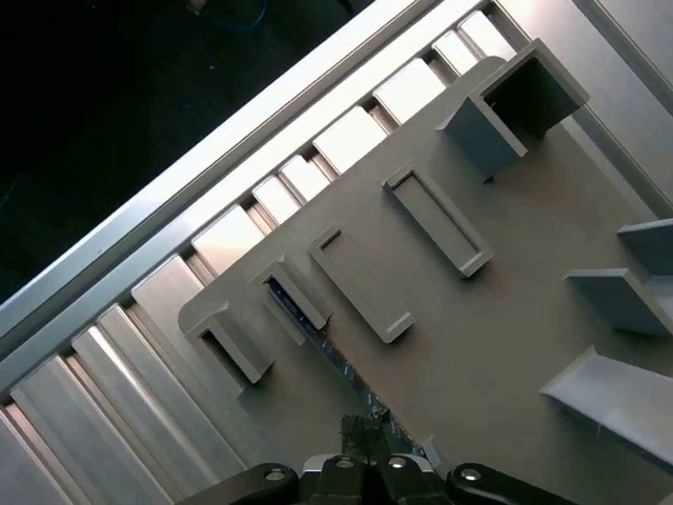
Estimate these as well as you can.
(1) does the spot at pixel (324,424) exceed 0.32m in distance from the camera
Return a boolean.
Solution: false
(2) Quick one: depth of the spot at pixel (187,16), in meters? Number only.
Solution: 1.064
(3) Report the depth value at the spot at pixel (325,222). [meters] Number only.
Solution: 0.203
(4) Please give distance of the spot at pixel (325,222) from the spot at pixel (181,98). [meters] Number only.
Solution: 1.012
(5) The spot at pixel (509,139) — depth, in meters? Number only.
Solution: 0.164
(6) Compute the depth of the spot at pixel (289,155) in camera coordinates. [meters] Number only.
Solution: 0.211
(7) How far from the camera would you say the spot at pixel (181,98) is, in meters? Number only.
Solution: 1.053
